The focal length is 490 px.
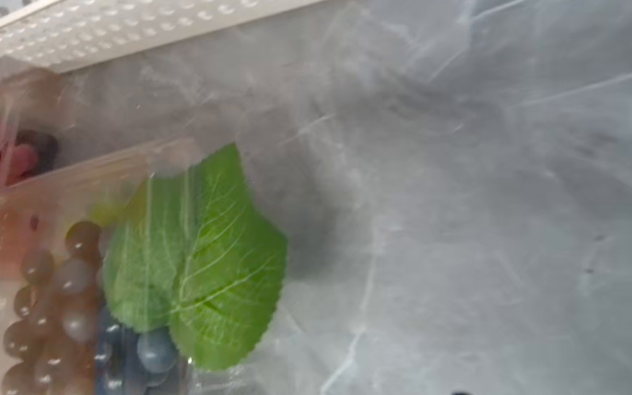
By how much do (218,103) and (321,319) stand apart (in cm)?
12.5

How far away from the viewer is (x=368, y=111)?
0.23m

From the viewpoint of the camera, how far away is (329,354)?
0.22 m

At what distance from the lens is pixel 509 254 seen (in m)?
0.20

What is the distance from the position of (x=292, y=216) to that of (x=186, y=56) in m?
0.13

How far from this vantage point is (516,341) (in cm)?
19.4

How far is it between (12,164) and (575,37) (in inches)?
12.21

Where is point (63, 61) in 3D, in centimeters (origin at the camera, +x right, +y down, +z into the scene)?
(-18.9, -9.5, 33.3)

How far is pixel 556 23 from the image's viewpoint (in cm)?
20.3

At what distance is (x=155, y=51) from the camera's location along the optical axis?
311 mm

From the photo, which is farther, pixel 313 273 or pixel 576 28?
pixel 313 273

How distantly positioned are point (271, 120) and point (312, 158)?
0.105 ft

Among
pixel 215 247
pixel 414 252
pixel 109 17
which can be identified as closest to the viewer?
pixel 215 247

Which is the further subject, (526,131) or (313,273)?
(313,273)

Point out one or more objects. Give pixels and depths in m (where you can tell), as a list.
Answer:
- clear container [40,245]
- green leaf [200,261]: 0.192 m

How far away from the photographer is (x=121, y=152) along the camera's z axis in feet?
1.02

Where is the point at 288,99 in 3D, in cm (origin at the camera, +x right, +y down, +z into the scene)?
(-1.5, -4.7, 25.4)

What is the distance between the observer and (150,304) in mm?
190
